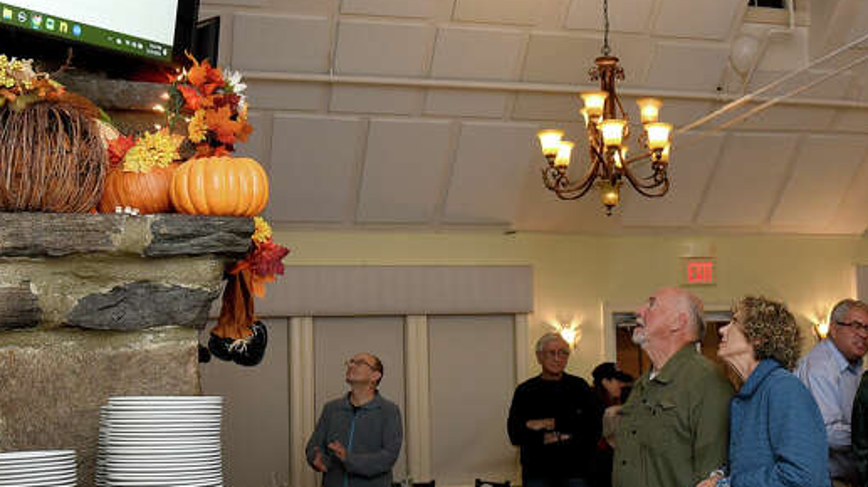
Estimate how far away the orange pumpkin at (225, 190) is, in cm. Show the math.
Endpoints: (168, 183), (269, 188)
True size ~ 18.2 cm
Size in pixels = sqrt((269 - 168)**2 + (188 - 183)**2) = 101 px
Focal length ~ 1190 px
Distance = focal length * true size / size in pixels = 1190 * 18.2 / 101 = 214.4 cm
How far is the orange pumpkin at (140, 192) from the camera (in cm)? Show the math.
Endpoints: (97, 208), (172, 208)
True size ~ 13.6 cm
Size in pixels = 172 - 97 = 75 px
Distance = focal length * true size / size in pixels = 1190 * 13.6 / 75 = 215.8 cm
